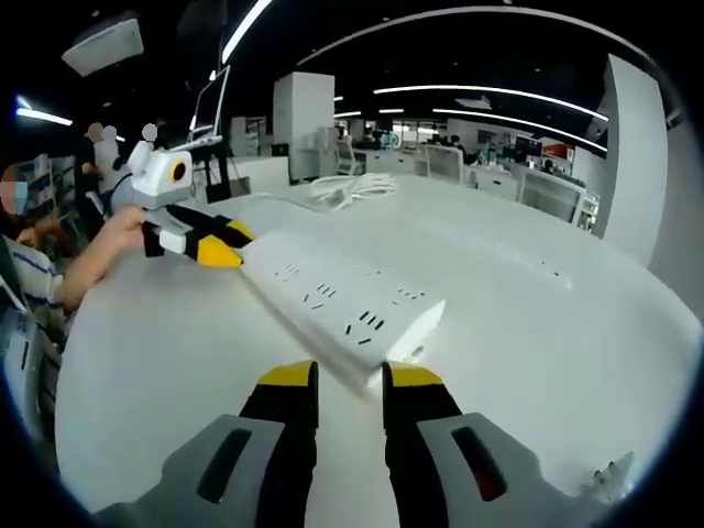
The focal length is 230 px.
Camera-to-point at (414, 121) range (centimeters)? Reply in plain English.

Depth: 459.5 centimeters.

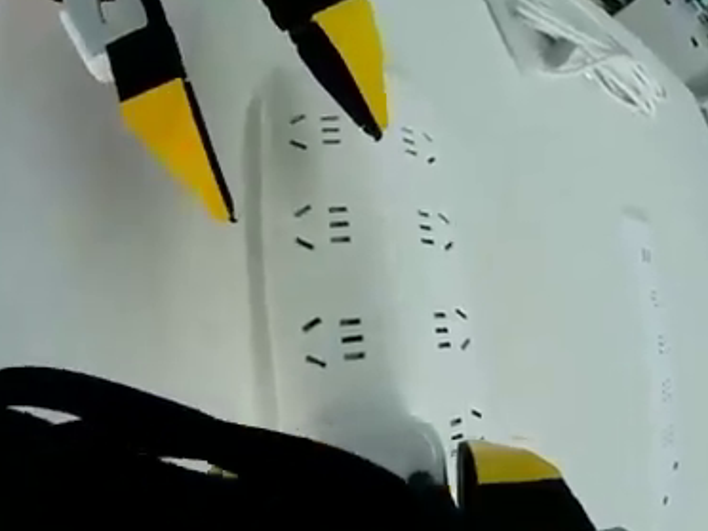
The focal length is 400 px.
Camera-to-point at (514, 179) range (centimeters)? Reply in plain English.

Depth: 25.1 centimeters.

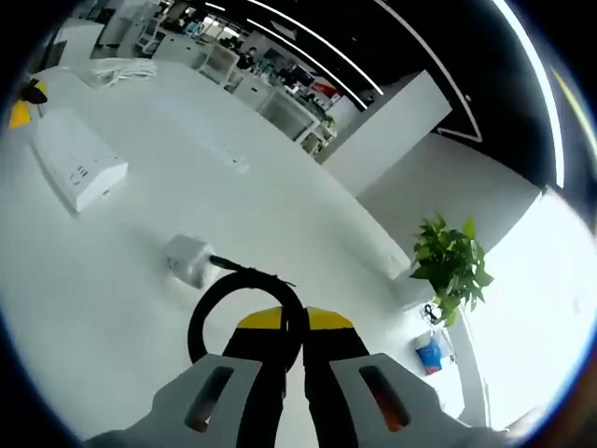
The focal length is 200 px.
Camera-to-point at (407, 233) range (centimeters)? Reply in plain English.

Depth: 245.9 centimeters.

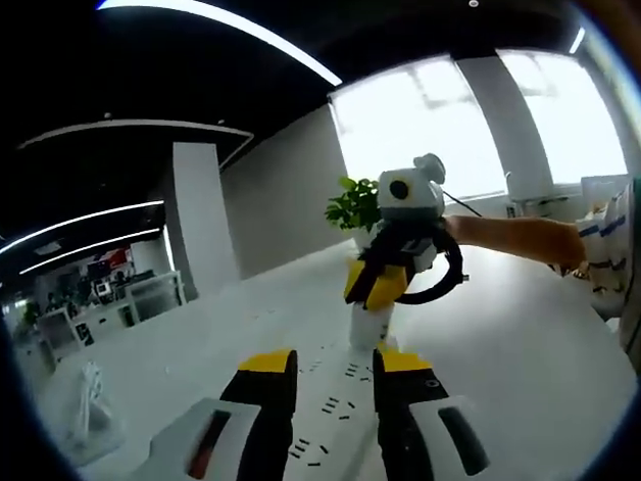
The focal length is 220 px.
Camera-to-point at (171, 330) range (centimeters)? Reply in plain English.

Depth: 45.6 centimeters.

